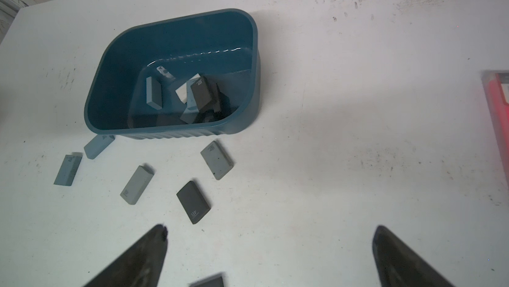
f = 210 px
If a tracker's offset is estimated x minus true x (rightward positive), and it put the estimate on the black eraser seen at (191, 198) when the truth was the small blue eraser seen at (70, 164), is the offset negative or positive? positive
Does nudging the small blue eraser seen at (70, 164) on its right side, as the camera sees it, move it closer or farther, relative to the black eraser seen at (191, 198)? farther
